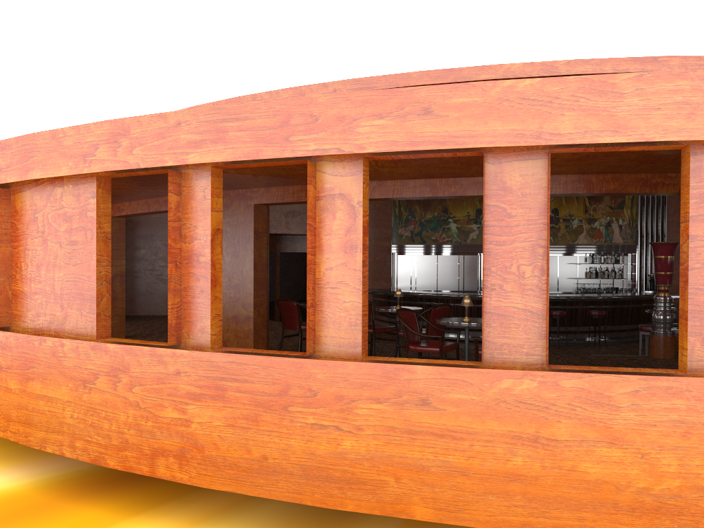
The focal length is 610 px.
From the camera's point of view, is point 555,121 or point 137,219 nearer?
point 555,121

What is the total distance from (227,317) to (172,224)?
3212 millimetres

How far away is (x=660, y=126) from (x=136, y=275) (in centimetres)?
1329

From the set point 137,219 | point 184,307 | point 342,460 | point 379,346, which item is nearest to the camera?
point 342,460

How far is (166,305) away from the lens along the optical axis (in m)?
15.0

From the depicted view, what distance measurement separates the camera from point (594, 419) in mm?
3893

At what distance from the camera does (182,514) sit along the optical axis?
5.31 metres

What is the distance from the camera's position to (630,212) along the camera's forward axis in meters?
15.6

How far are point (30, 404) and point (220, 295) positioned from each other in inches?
94.7

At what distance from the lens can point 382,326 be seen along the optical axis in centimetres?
822

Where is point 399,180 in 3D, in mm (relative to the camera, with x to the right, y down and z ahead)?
(536, -1047, 6936)

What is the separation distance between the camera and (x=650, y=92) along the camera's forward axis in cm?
380

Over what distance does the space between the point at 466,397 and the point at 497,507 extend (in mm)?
741

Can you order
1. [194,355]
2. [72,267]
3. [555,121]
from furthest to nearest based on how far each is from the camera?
[72,267] > [194,355] > [555,121]

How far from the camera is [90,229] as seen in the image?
562 cm

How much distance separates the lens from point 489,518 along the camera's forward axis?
4041mm

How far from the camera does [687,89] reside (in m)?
3.76

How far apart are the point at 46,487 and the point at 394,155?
184 inches

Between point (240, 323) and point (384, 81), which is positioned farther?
point (240, 323)

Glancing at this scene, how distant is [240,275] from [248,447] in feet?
11.9

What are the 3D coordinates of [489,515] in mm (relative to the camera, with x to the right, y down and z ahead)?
(914, 1610, 4041)

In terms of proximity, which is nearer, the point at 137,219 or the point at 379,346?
the point at 379,346

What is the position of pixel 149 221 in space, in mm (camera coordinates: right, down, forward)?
(-4963, -1261, 14944)
